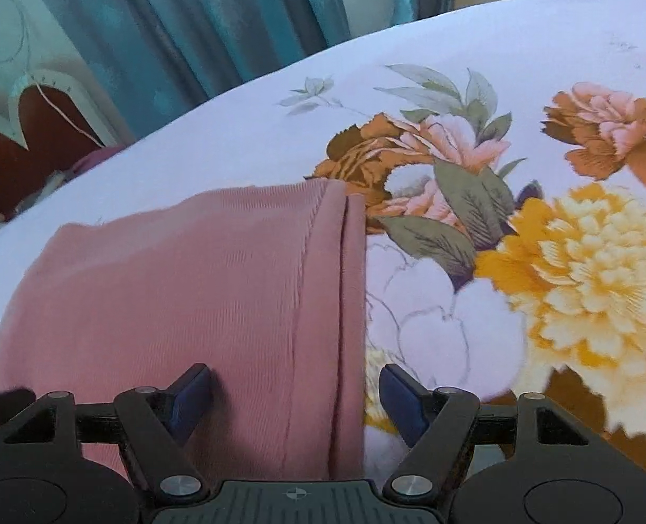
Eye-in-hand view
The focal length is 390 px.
Operator: Let me know the depth of the surface at (75, 146).
[A] 3298 millimetres
[B] 5373 millimetres
[C] 1243 millimetres
[D] 2025 millimetres
Robot: C
Operator: Give me the range from the camera to the surface at (216, 106).
[A] 761 millimetres
[B] 401 millimetres
Robot: B
Operator: From this vantage point, how far off is the surface at (378, 69)?
[A] 505 millimetres
[B] 317 millimetres
[C] 200 millimetres
[D] 126 millimetres
Robot: B
Operator: Okay, the surface at (548, 230) versus the surface at (459, 439): which one's closer to the camera?
[A] the surface at (548, 230)
[B] the surface at (459, 439)
Robot: B
Operator: What's the z-distance of the surface at (159, 68) from the camera?
[A] 1810 millimetres
[B] 1046 millimetres
Robot: B
Operator: Camera-to-surface at (231, 353) range?
[A] 68 millimetres
[B] 136 millimetres
[C] 17 millimetres
[D] 34 millimetres
Robot: B
